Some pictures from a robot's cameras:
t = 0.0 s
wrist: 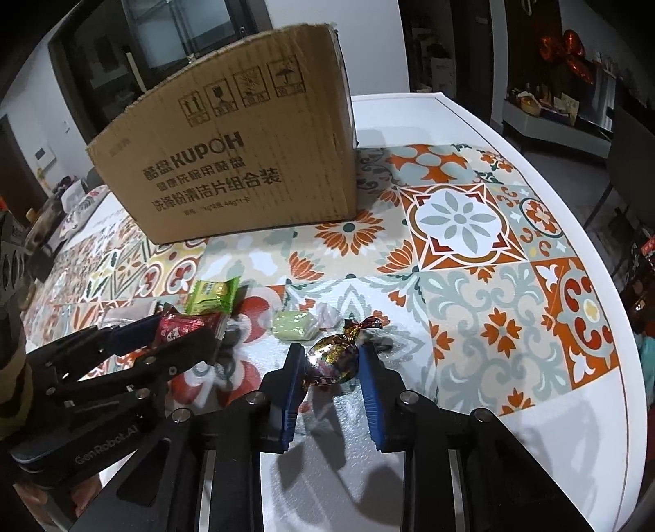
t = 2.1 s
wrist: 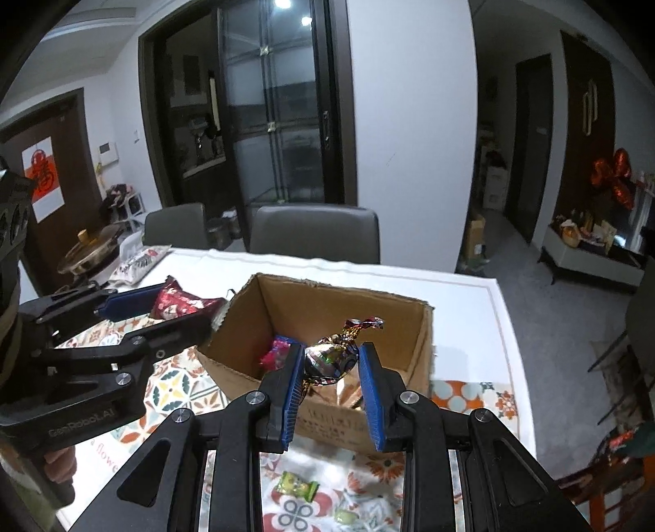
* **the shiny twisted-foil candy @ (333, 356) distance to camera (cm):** 11.7
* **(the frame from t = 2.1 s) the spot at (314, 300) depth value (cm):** 32.6
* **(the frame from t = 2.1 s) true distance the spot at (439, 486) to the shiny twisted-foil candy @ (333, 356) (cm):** 8.0
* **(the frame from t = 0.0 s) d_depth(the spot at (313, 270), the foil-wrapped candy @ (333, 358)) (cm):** 6.2
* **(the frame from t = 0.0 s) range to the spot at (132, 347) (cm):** 12.7
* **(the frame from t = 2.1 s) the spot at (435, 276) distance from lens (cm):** 56.0
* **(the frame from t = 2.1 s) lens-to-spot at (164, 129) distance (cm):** 137.7
